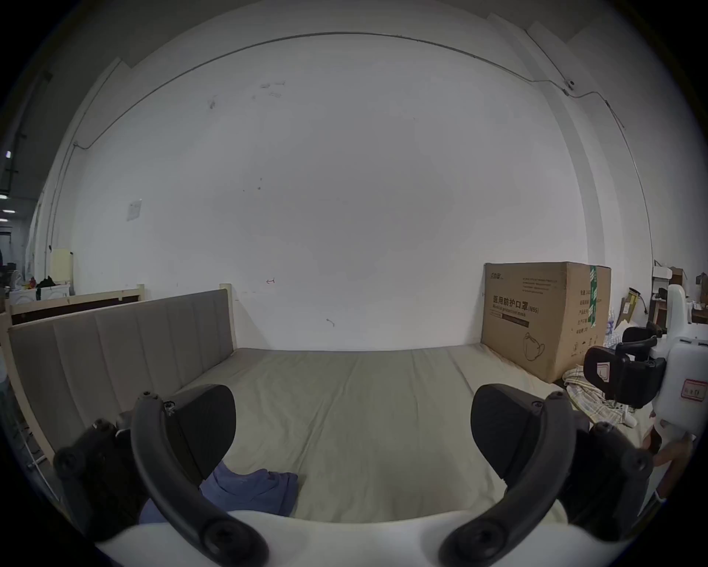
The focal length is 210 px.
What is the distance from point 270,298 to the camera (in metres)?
1.109

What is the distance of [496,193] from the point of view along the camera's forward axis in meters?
1.054

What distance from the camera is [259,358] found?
0.975m

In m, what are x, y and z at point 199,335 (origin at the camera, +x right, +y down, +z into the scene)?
(-0.694, 0.227, 0.756)

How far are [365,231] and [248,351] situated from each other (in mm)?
937

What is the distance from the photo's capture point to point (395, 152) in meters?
1.047

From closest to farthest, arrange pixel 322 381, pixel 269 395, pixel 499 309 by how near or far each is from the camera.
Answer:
pixel 269 395 < pixel 322 381 < pixel 499 309

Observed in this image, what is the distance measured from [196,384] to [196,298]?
0.375 meters

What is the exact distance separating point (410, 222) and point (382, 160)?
1.288 feet

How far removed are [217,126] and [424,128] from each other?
56.62 inches

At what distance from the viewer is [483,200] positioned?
106.2cm

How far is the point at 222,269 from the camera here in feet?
3.587

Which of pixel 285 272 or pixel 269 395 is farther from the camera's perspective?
pixel 285 272

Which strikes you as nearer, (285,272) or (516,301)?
(516,301)

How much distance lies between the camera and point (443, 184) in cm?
106.0

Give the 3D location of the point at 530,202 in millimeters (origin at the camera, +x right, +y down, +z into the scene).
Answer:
(1226, -570, 1045)

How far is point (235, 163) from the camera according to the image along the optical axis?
1047mm

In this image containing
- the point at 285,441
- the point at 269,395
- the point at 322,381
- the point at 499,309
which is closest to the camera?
the point at 285,441

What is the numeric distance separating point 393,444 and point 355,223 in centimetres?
98.6

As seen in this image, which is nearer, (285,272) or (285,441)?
(285,441)

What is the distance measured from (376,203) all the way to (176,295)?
4.705ft

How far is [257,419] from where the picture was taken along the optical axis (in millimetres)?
507

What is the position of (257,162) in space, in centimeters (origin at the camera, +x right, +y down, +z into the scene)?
(-58.8, -73.7, 105.0)
